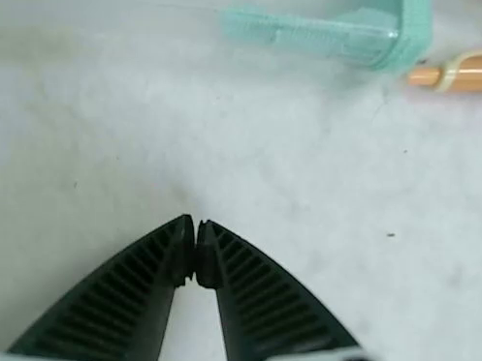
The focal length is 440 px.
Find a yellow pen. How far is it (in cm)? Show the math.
Location: (474, 69)
Endpoints: (464, 52), (464, 92)
Size in pixels = 92 - 52 = 40 px
Actual size ≈ 1.6 cm
Depth = focal length · actual size / size in pixels = 440 · 1.6 / 40 = 17.6 cm
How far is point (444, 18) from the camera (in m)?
0.192
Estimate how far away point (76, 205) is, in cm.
17.9
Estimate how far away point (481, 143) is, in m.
0.193
